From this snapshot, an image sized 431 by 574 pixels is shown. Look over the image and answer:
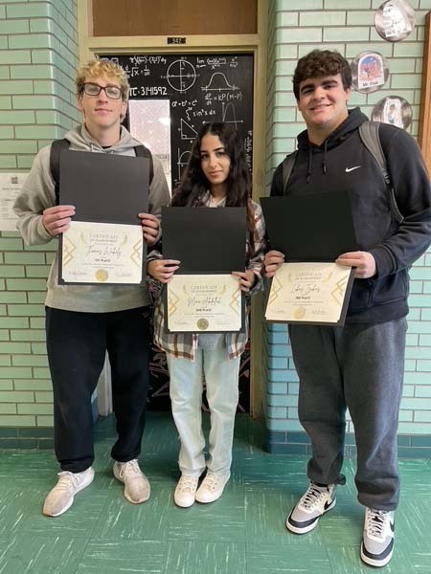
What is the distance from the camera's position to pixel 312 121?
1592mm

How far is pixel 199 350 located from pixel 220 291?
11.5 inches

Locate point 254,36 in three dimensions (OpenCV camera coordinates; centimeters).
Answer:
(21, -139, 247)

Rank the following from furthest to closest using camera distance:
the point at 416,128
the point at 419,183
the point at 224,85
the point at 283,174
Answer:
the point at 224,85 > the point at 416,128 > the point at 283,174 > the point at 419,183

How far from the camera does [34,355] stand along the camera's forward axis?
7.93 ft

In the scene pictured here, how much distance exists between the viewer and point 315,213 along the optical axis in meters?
1.55

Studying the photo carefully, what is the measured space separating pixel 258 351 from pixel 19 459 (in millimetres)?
1452

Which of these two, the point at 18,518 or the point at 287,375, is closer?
the point at 18,518

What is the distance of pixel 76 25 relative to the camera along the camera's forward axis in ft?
8.11

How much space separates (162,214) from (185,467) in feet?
3.72

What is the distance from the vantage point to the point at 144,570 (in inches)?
63.1

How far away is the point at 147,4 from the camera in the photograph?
249 centimetres

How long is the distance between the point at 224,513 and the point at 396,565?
681mm

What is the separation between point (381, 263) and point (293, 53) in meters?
1.22

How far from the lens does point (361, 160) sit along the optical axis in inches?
61.4

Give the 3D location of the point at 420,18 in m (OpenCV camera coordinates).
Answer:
(0.95, -1.25, 2.07)

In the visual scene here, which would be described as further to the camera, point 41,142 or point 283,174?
point 41,142

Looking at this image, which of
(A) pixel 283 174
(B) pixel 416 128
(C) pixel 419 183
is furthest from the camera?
(B) pixel 416 128

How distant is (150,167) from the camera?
188cm

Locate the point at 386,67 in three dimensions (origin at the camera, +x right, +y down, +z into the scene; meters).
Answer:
(0.81, -1.04, 2.11)

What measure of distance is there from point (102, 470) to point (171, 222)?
52.4 inches

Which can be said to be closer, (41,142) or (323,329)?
(323,329)

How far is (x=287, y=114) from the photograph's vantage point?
2176 mm
